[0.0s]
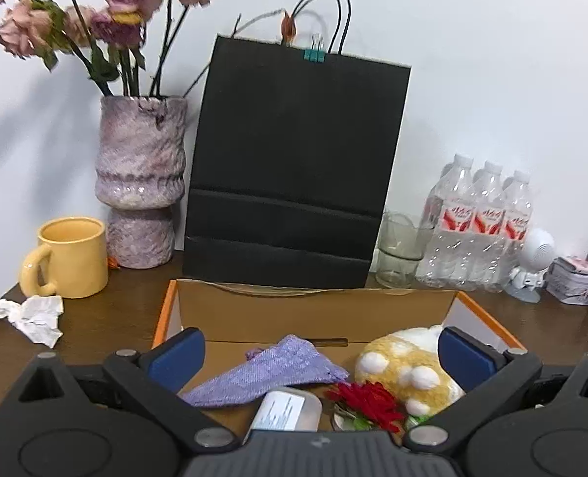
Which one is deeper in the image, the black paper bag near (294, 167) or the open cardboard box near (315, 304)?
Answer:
the black paper bag
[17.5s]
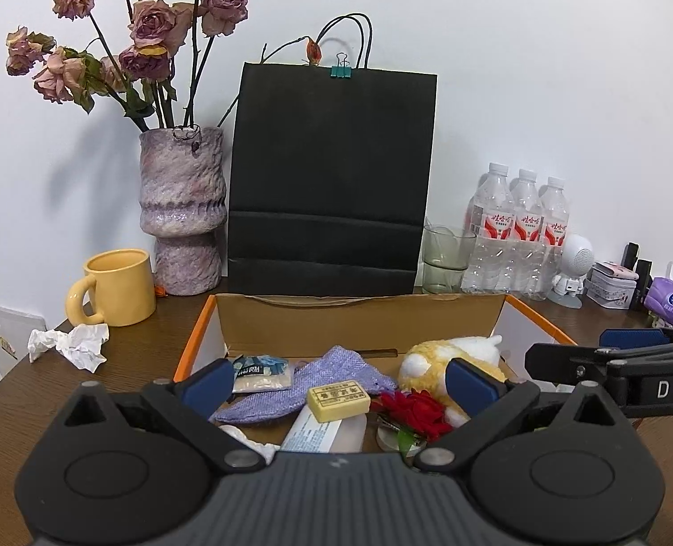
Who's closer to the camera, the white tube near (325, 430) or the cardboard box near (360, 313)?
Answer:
the white tube
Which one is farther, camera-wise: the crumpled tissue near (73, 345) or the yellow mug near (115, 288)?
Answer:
the yellow mug
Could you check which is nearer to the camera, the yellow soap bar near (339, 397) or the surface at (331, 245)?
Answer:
the yellow soap bar near (339, 397)
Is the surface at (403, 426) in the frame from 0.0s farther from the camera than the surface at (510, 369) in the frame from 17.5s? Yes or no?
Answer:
no
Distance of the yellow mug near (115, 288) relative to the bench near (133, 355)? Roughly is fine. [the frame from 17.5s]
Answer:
approximately 89 millimetres
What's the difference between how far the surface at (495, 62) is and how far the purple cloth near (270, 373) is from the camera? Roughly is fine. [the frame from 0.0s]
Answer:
approximately 178 millimetres
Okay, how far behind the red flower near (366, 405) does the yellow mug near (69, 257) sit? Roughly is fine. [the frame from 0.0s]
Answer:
approximately 119 millimetres
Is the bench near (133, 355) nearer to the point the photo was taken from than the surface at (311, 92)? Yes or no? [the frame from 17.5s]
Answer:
yes
